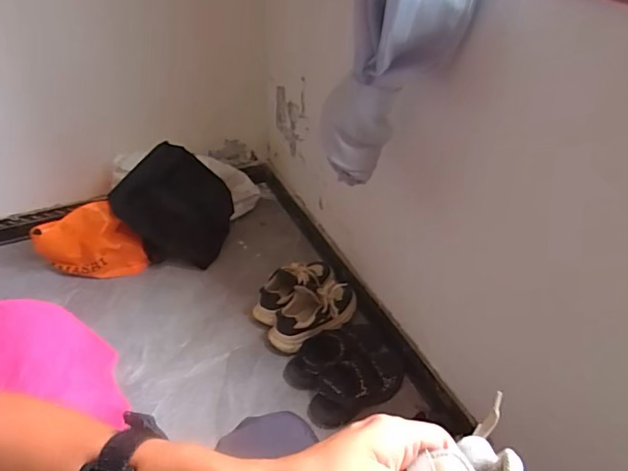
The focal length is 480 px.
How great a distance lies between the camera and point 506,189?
3.595 ft

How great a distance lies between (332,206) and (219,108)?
75.4cm

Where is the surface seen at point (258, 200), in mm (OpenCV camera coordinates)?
(-238, -143, 2019)

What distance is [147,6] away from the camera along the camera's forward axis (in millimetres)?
1613

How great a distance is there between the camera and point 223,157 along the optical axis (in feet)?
6.76

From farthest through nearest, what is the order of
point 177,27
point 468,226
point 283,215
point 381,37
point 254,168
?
point 254,168, point 283,215, point 177,27, point 468,226, point 381,37

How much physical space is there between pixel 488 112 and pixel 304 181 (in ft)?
2.75

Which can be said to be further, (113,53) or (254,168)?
(254,168)

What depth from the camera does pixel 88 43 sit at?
1743 millimetres

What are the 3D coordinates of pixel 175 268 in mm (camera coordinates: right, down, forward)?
(-492, 121, 1662)

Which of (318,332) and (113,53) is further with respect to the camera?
(113,53)

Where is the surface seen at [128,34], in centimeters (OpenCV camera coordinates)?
(-65.0, -69.3, 171.8)

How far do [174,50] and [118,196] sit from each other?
0.58 metres

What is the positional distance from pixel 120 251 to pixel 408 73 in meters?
1.17

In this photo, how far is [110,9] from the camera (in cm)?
163.0

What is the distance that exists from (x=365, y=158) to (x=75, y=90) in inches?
57.72

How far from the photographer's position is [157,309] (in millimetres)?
1543

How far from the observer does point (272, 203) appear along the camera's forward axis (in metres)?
2.04

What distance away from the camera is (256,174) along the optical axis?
7.067ft

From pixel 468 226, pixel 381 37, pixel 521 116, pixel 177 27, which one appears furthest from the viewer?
pixel 177 27

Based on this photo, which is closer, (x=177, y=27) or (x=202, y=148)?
(x=177, y=27)

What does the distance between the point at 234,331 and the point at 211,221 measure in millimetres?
430

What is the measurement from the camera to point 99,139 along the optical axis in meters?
2.12
